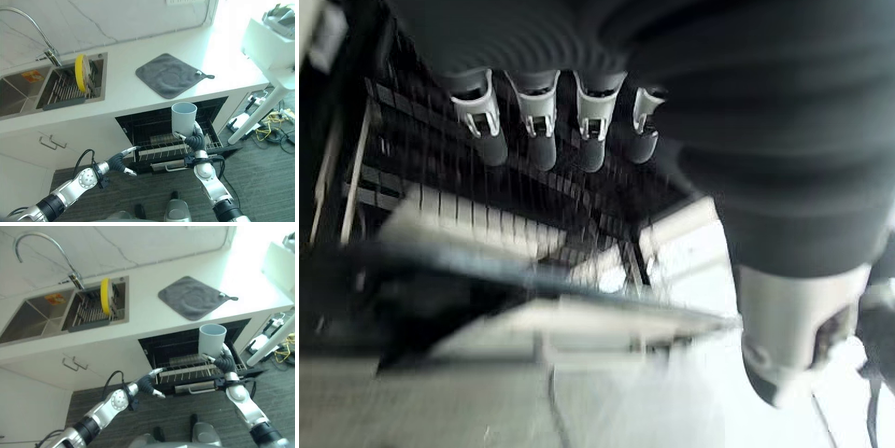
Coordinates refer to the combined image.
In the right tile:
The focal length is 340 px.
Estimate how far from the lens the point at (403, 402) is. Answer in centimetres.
Around 65.0 cm.
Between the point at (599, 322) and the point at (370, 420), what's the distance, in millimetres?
Around 574 mm.
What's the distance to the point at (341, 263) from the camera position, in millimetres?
Around 179 mm.
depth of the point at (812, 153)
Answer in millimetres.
Around 55 mm.
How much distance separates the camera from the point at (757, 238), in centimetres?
Around 7.2 cm.
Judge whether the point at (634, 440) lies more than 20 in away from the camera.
Yes.
